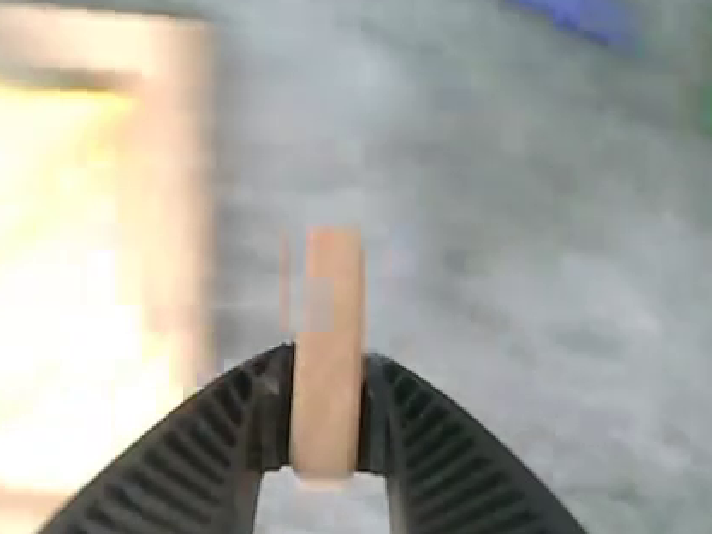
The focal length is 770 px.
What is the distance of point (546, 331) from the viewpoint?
16.2cm

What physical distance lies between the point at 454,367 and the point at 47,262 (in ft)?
0.28

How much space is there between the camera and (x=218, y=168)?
154mm

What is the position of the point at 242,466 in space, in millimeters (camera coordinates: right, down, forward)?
(-14, 25, 100)

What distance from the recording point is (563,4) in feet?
0.42

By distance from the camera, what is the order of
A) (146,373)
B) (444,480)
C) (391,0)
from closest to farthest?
(444,480) < (391,0) < (146,373)

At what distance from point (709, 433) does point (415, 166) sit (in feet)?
0.29

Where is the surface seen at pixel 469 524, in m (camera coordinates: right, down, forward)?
(0.013, 0.030, 0.090)

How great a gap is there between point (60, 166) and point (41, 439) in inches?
2.61

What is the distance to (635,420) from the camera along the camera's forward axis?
0.550ft

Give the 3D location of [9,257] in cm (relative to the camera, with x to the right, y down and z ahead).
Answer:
(-6.9, -0.2, 15.6)

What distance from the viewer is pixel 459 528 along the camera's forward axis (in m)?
0.09

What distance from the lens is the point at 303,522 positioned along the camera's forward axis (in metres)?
0.18

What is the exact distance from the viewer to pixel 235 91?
148mm

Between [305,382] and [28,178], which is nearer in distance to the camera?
[305,382]

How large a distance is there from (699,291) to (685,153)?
1.17 inches

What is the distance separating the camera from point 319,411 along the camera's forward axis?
0.372 feet

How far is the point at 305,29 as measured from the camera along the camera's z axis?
143 mm

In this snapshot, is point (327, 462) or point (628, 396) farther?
point (628, 396)

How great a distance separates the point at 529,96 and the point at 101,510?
10.2 cm

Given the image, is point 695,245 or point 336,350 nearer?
point 336,350

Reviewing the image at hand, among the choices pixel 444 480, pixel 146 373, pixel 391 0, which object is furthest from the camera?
pixel 146 373

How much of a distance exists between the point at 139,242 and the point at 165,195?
0.01 m
